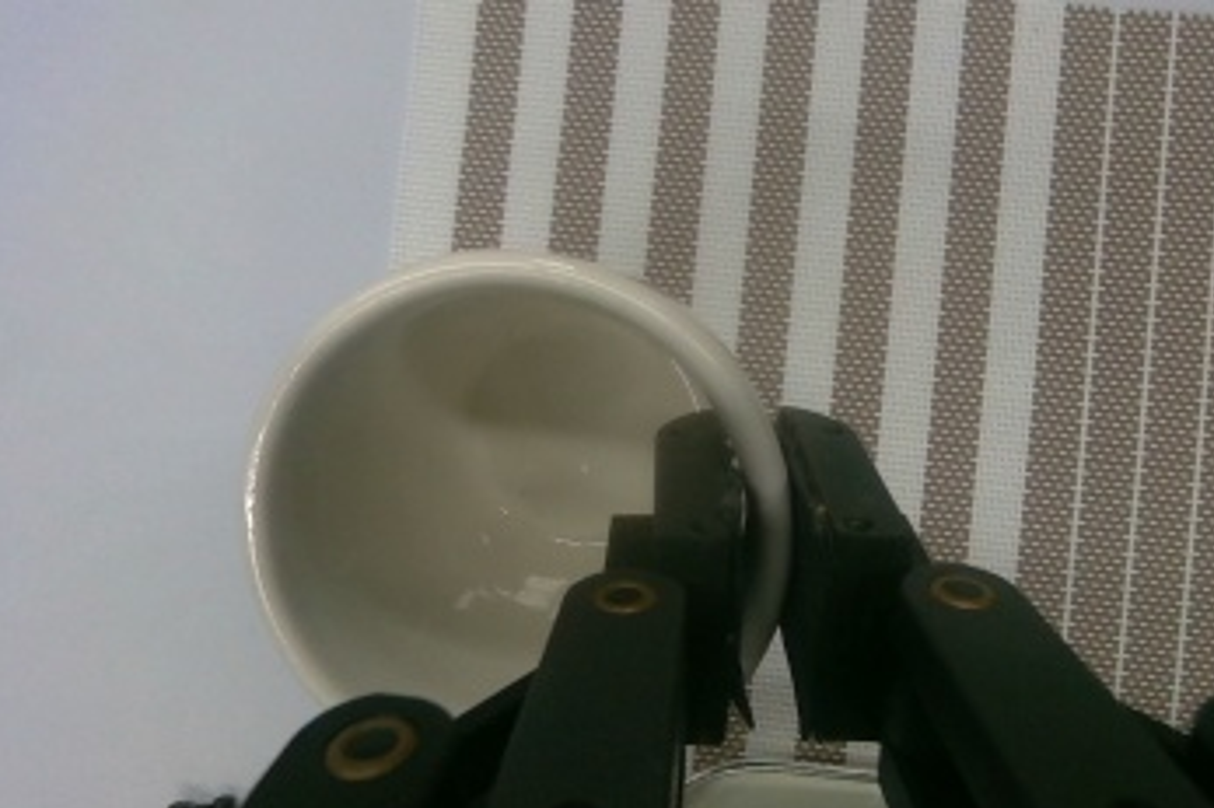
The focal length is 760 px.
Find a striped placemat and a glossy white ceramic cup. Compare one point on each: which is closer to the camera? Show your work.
Striped placemat: pixel (1030, 222), depth ≈ 17.3 cm
Glossy white ceramic cup: pixel (481, 393), depth ≈ 14.6 cm
Compare the depths: 14.6 < 17.3
Closer to the camera: glossy white ceramic cup
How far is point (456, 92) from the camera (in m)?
0.176
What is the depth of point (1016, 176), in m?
0.173
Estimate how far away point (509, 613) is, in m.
0.146
